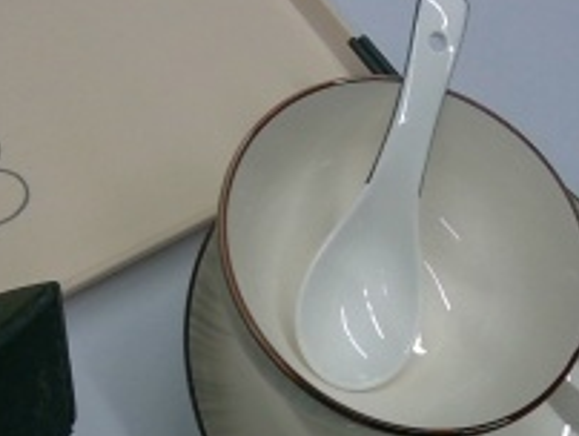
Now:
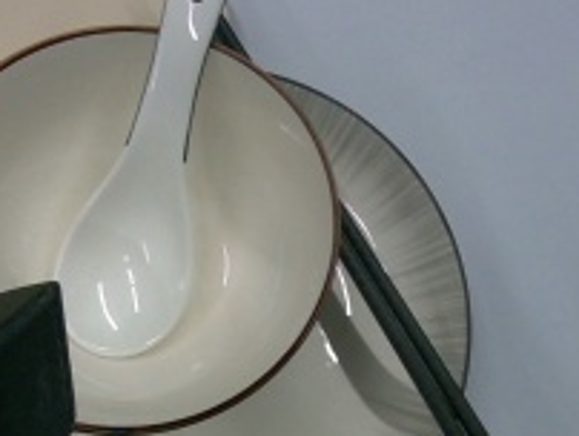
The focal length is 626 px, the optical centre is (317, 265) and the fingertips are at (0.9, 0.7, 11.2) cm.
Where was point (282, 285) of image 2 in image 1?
[501, 312]
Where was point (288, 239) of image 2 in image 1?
[510, 268]
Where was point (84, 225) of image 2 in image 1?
[323, 260]
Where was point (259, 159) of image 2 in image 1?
[484, 192]
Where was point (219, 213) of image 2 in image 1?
[441, 249]
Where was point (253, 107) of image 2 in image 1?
[481, 143]
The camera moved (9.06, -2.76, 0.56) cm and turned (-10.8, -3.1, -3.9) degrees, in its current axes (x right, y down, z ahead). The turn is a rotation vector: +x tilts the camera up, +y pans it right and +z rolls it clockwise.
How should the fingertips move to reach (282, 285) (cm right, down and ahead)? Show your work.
Same point in image 1: (501, 312)
Lens distortion: small
Without the rotation = (501, 312) rotated by (10.8, 3.1, 3.9) degrees = (539, 207)
Parallax in x = 539 - 282 = 257 px
Pixels from centre = 539 - 317 = 222 px
Depth = (focal length × move right - pixels from centre × move ahead) / parallax = (626 × 9.06 - 222 × 0.56) / 257 = (5671.56 - 124.32) / 257 = 5547.24 / 257 = 21.6 cm
Right of the camera = (x - centre x) × depth / focal length = (282 - 317) × 21.6 / 626 = -1.2 cm
Down from the camera = (y - centre y) × depth / focal length = (285 - 265) × 21.6 / 626 = 0.7 cm
From the fingertips = (right, down, depth) - fingertips = (-1.2, 0.7, 21.6) - (0.9, 0.7, 11.2) = (-2.1, 0.0, 10.4) cm
Is that point where the fingertips would close? no
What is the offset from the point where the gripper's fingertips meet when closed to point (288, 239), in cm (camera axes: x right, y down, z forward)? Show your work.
Same point in image 1: (510, 268)
Lens distortion: small
Without the rotation = (510, 268) rotated by (10.8, 3.1, 3.9) degrees = (555, 163)
Parallax in x = 555 - 288 = 267 px
Pixels from centre = 555 - 317 = 238 px
Depth = (focal length × move right - pixels from centre × move ahead) / parallax = (626 × 9.06 - 238 × 0.56) / 267 = (5671.56 - 133.28) / 267 = 5538.28 / 267 = 20.7 cm
Right of the camera = (x - centre x) × depth / focal length = (288 - 317) × 20.7 / 626 = -1.0 cm
Down from the camera = (y - centre y) × depth / focal length = (239 - 265) × 20.7 / 626 = -0.9 cm
From the fingertips = (right, down, depth) - fingertips = (-1.0, -0.9, 20.7) - (0.9, 0.7, 11.2) = (-1.9, -1.6, 9.5) cm
Is that point where the fingertips would close? no
